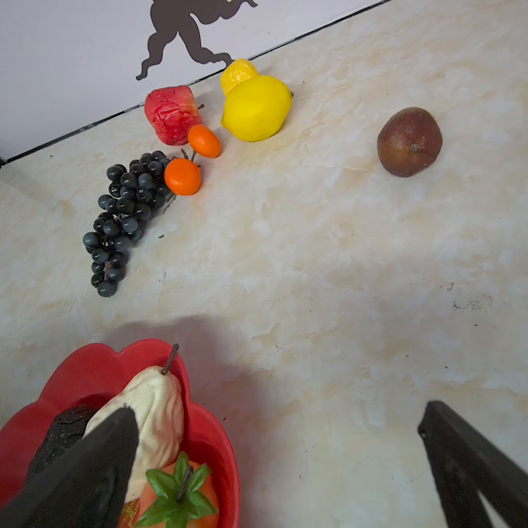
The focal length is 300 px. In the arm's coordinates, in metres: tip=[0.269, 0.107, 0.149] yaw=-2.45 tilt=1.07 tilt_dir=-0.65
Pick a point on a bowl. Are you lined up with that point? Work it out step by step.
Bowl: pixel (95, 372)
Spot straight below the gripper: (357, 440)
Offset right in the image ~ -0.218 m
Offset up in the image ~ 0.048 m
Image right, in the arm's axes = (cos(yaw), sin(yaw)) = (cos(-2.45), sin(-2.45)) = (-0.770, -0.638)
Image up, in the arm's axes = (-sin(yaw), cos(yaw)) = (0.638, -0.770)
Move = offset right * image right + offset up * image up = -0.218 * (-0.770, -0.638) + 0.048 * (0.638, -0.770) = (0.198, 0.102) m
Target = tip + move = (0.269, 0.107) + (0.198, 0.102) = (0.467, 0.209) m
Length of the move = sqrt(0.198**2 + 0.102**2) = 0.223 m
Lined up (within 0.02 m)? 0.223 >= 0.02, so no
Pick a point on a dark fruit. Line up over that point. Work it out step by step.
Dark fruit: pixel (409, 141)
Spot straight below the gripper: (357, 440)
Offset right in the image ~ 0.076 m
Offset up in the image ~ 0.197 m
Image right, in the arm's axes = (cos(yaw), sin(yaw)) = (cos(-2.45), sin(-2.45)) = (-0.770, -0.638)
Image up, in the arm's axes = (-sin(yaw), cos(yaw)) = (0.638, -0.770)
Move = offset right * image right + offset up * image up = 0.076 * (-0.770, -0.638) + 0.197 * (0.638, -0.770) = (0.067, -0.200) m
Target = tip + move = (0.269, 0.107) + (0.067, -0.200) = (0.336, -0.093) m
Length of the move = sqrt(0.067**2 + (-0.200)**2) = 0.211 m
Lined up before the move (within 0.02 m)? 0.211 >= 0.02, so no
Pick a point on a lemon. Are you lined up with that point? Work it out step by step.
Lemon: pixel (257, 107)
Spot straight below the gripper: (357, 440)
Offset right in the image ~ -0.062 m
Offset up in the image ~ 0.300 m
Image right, in the arm's axes = (cos(yaw), sin(yaw)) = (cos(-2.45), sin(-2.45)) = (-0.770, -0.638)
Image up, in the arm's axes = (-sin(yaw), cos(yaw)) = (0.638, -0.770)
Move = offset right * image right + offset up * image up = -0.062 * (-0.770, -0.638) + 0.300 * (0.638, -0.770) = (0.239, -0.191) m
Target = tip + move = (0.269, 0.107) + (0.239, -0.191) = (0.508, -0.084) m
Length of the move = sqrt(0.239**2 + (-0.191)**2) = 0.306 m
Lined up (within 0.02 m)? 0.306 >= 0.02, so no
